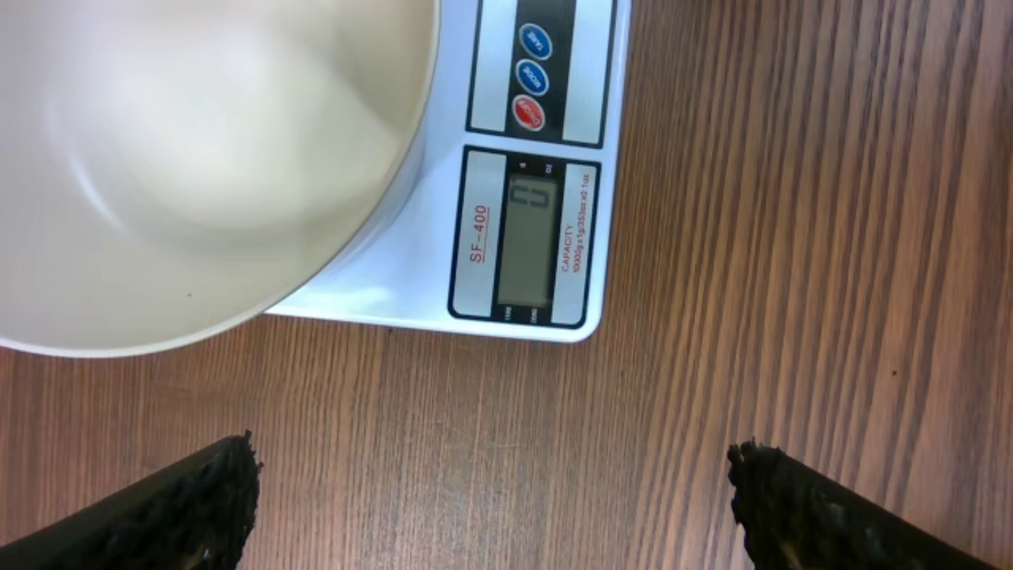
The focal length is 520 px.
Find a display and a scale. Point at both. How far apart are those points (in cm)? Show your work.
Display: pixel (526, 263), depth ~ 20.4 cm
Scale: pixel (486, 260), depth ~ 20.3 cm
Gap across the image ~ 1.6 cm
Depth gap = 20.4 - 20.3 = 0.1 cm
Distance = sqrt(gap across the image**2 + depth gap**2) = sqrt(1.6**2 + 0.1**2) = 1.6 cm
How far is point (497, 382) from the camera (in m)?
0.225
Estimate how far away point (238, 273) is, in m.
0.170
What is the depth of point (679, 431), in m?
0.225
